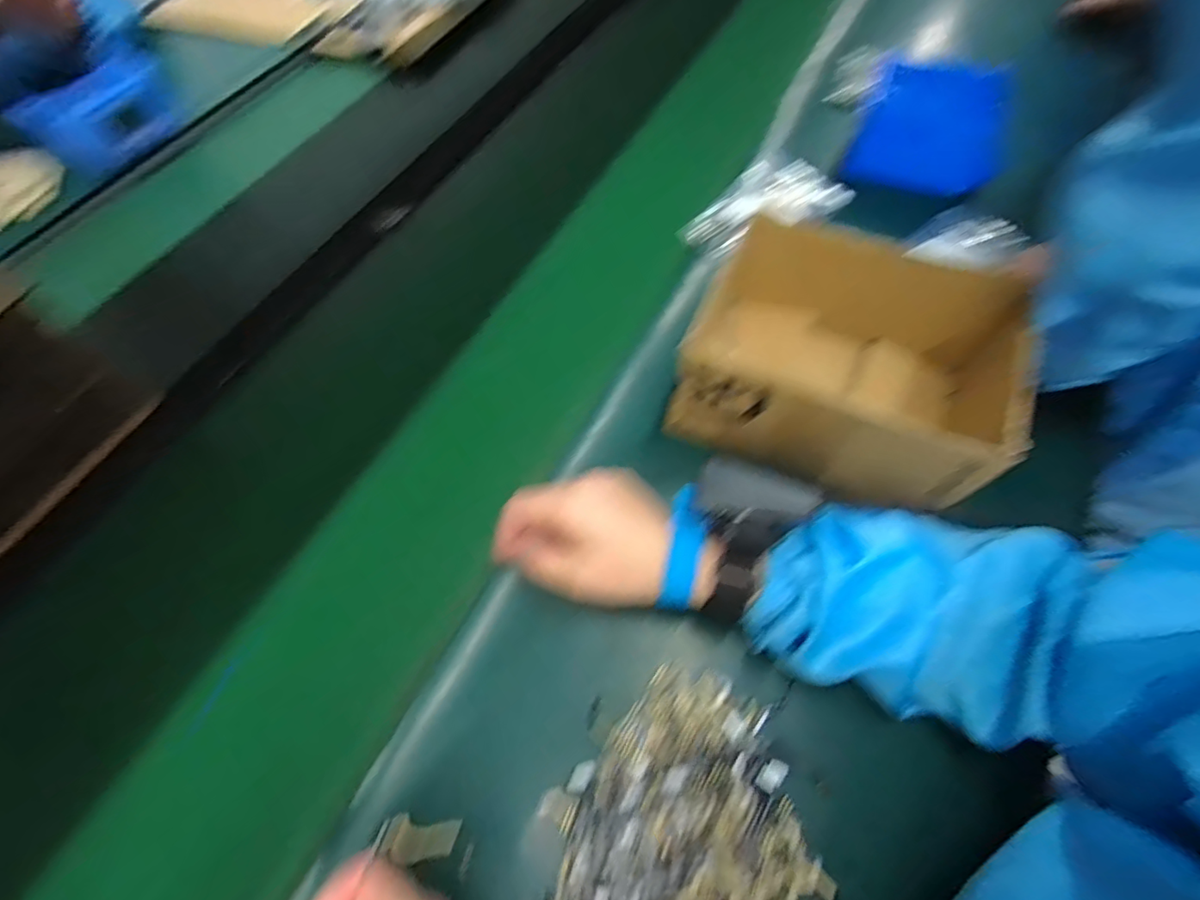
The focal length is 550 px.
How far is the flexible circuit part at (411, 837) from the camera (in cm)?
26.5
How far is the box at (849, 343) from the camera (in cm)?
39.7
